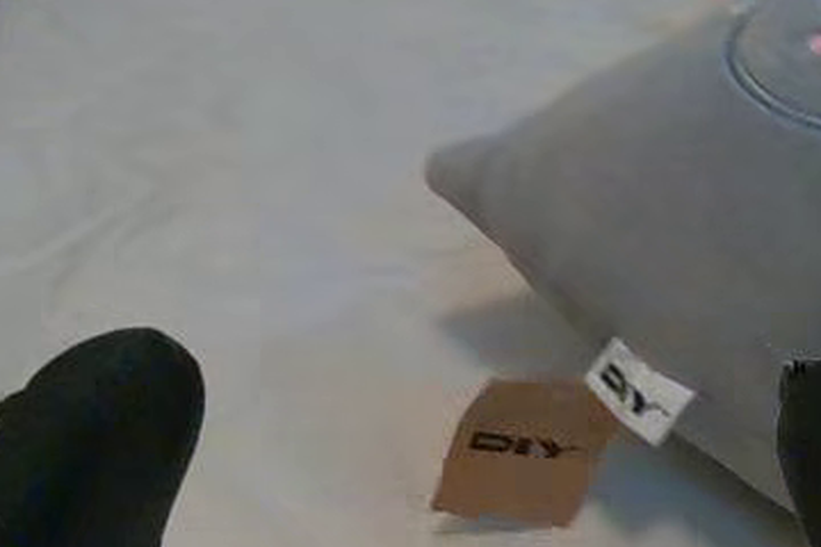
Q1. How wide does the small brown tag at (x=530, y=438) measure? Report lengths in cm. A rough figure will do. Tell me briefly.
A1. The true width of the small brown tag at (x=530, y=438) is 4 centimeters.

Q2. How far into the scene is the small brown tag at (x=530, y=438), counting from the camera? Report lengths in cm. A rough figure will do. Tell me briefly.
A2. From the lens, the small brown tag at (x=530, y=438) is about 25 centimeters away.

